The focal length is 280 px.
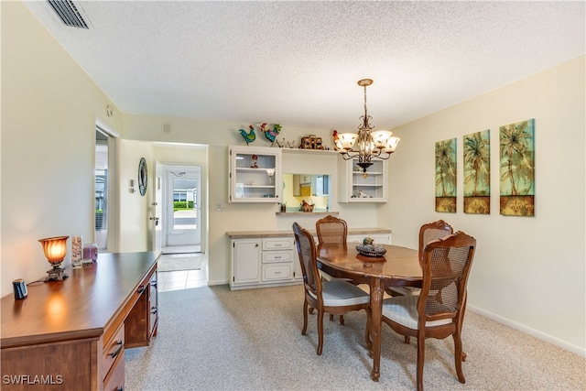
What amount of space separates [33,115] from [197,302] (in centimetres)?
256

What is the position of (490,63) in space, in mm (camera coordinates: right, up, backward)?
(1715, 1146, -2408)

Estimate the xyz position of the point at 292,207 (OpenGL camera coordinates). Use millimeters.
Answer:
(-8, -215, -5012)

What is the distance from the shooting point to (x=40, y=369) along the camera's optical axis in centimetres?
109

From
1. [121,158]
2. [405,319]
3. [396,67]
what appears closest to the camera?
[405,319]

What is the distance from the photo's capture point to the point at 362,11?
5.70 feet

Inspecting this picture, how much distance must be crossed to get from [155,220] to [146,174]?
967mm

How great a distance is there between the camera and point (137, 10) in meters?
1.74

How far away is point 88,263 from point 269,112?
2.65 m

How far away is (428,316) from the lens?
6.15 ft

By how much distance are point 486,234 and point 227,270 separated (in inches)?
136

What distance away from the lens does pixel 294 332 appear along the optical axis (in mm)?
2695

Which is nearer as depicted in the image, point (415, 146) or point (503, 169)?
point (503, 169)

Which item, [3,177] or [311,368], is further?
[311,368]

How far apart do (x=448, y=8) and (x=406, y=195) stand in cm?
300

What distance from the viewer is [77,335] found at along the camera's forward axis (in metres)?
1.09

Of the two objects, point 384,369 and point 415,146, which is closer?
point 384,369

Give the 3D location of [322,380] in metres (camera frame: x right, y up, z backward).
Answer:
(0.21, -1.33, -2.00)

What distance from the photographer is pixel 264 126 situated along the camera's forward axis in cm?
425

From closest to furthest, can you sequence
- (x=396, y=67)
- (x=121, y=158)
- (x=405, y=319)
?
(x=405, y=319), (x=396, y=67), (x=121, y=158)

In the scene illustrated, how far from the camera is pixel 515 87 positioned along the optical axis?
2.81 m

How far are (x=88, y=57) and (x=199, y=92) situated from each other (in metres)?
1.03

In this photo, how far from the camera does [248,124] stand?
4.35 metres
